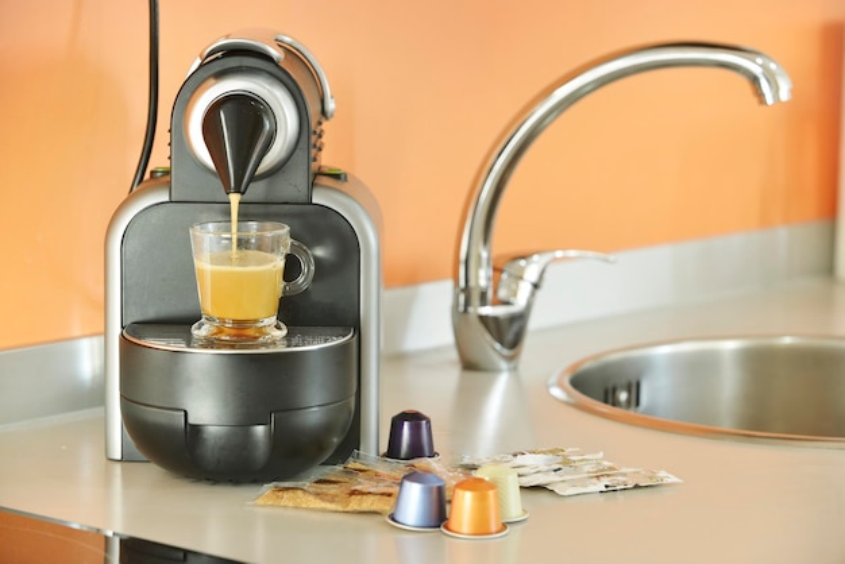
Q1. Checking: how far is the coffee pod at (475,510) from my camera right now? Report lengths in m.
A1. about 1.14 metres

Q2. How far is pixel (384,104) from where the picture was taken? Report lengths in m.
A2. about 1.64 metres

Q3. Tell me the distance from the viewpoint to the machine's black nozzle. Report lengths in m.
A3. about 1.21 metres

Q4. is the coffee capsule machine at (158,290) behind the chrome faucet depth-wise
A4. no

Q5. camera to the purple coffee capsule distance pls
Report lengths in m.
A5. about 1.28 metres

